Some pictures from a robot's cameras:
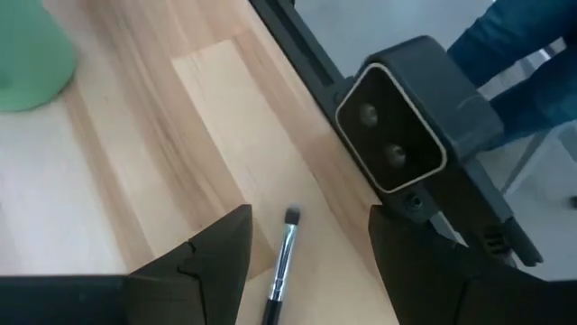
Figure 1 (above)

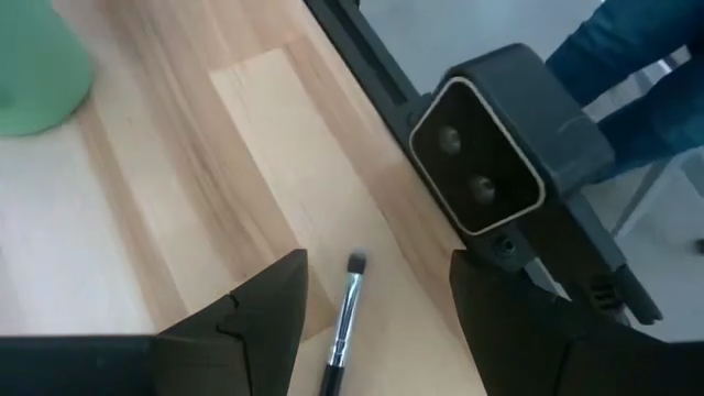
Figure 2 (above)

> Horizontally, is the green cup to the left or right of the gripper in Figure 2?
left
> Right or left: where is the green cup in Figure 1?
left
